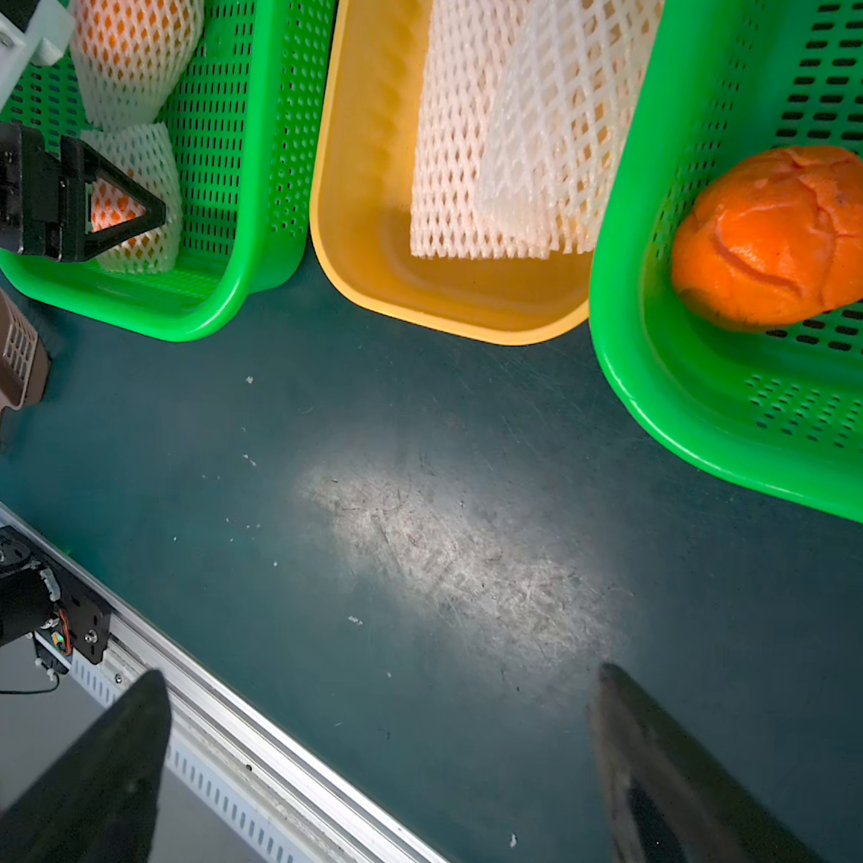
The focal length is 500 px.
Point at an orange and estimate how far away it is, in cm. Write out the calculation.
Position in the image: (792, 234)
Edges: (755, 155), (813, 315)
Size in the image = √((813 − 755)² + (315 − 155)²) = 170 px
Actual size ≈ 6.0 cm
Depth = focal length × actual size ÷ size in the image = 500 × 6.0 ÷ 170 = 17.6 cm
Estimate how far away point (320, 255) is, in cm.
27.4
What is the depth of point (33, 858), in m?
0.06
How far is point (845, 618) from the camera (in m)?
0.24
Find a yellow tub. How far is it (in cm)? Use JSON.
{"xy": [504, 302], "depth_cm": 28.9}
